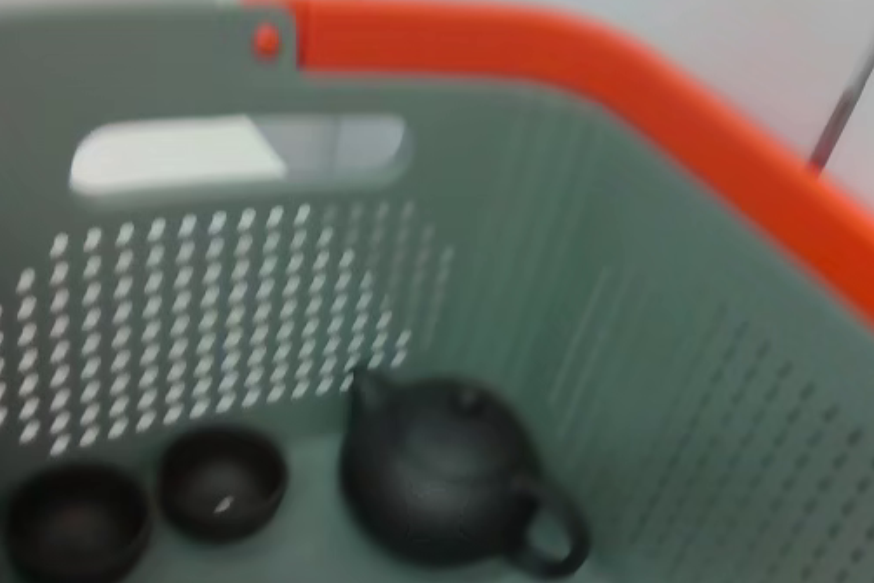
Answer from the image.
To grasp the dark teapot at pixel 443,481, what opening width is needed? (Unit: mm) The dark teapot at pixel 443,481: about 84mm.
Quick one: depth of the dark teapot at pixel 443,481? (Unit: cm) Its depth is about 39cm.
